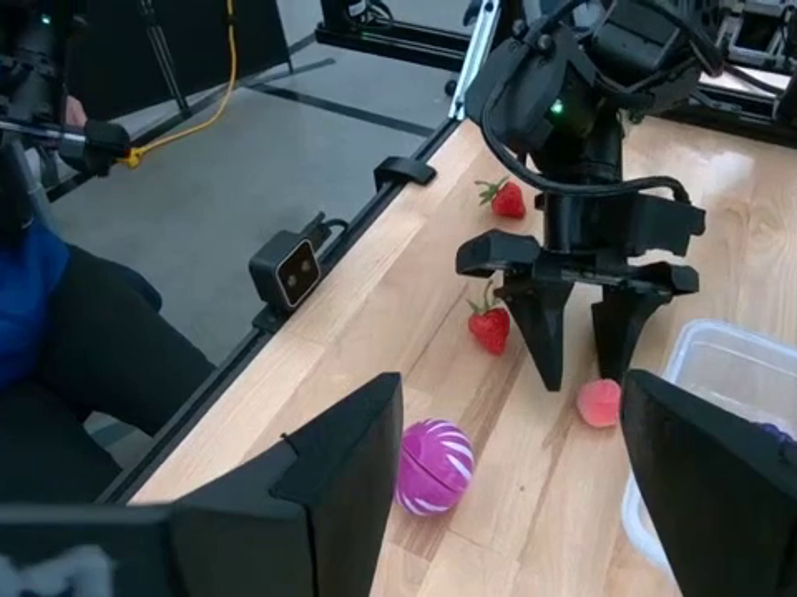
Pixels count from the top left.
how far should the hand go to the side and up or down to be in front of the pink fruit seen at [601, 392]
Round it. Answer: 9 cm right, then 13 cm down
What forward distance along the gripper's pointing direction separates the fingertips from the red strawberry seen at [502, 193]? Round it. Answer: Around 41 cm
Moving forward 10 cm along where it's aimed, does the hand stay short of the pink fruit seen at [601, 392]? (yes/no) Answer: Yes
